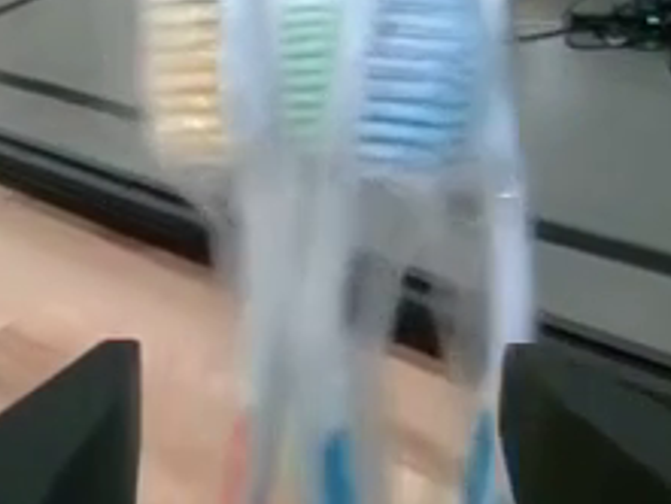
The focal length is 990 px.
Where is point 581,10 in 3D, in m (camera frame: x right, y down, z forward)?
(0.765, -0.764, 3.189)

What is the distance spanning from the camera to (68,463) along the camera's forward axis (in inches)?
2.95

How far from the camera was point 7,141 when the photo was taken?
477 millimetres

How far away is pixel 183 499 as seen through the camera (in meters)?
0.294

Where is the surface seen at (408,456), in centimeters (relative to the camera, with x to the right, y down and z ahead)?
(2.1, 6.2, 30.7)

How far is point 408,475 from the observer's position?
0.987 ft

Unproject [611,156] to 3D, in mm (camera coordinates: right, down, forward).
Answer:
(635, -225, 2378)

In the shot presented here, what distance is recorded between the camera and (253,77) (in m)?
0.119

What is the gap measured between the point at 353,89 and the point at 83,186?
33.1 centimetres

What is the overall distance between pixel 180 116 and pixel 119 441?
0.161 ft

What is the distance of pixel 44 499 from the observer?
0.226 ft

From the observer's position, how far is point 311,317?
13.0 cm

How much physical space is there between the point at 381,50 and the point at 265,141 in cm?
1.9

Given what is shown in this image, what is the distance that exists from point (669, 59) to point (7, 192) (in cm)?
268.6

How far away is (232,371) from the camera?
34.5 centimetres

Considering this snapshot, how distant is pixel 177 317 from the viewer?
1.226 feet
